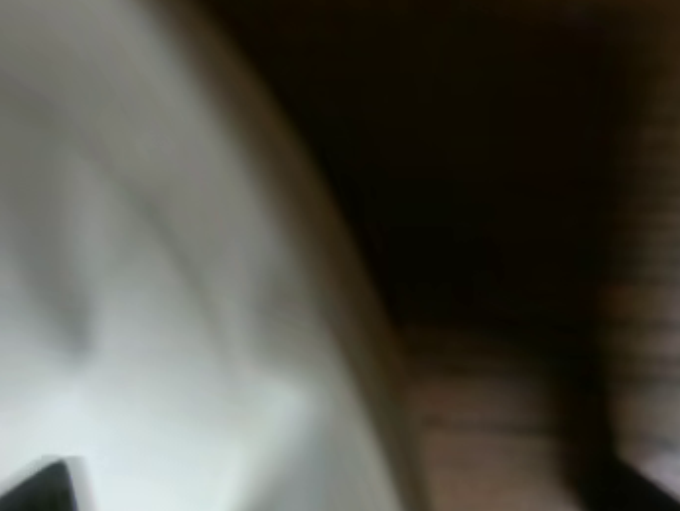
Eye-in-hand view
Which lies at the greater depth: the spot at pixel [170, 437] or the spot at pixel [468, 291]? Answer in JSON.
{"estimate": "spot at pixel [170, 437]"}
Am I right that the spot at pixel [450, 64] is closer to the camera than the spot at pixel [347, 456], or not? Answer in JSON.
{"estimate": true}
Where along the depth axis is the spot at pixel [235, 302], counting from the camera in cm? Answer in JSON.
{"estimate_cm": 10.5}
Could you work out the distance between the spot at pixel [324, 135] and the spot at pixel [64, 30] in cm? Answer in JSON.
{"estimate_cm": 4.4}
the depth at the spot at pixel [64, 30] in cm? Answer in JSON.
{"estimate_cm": 9.7}
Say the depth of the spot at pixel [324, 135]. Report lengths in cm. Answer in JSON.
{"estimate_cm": 9.1}
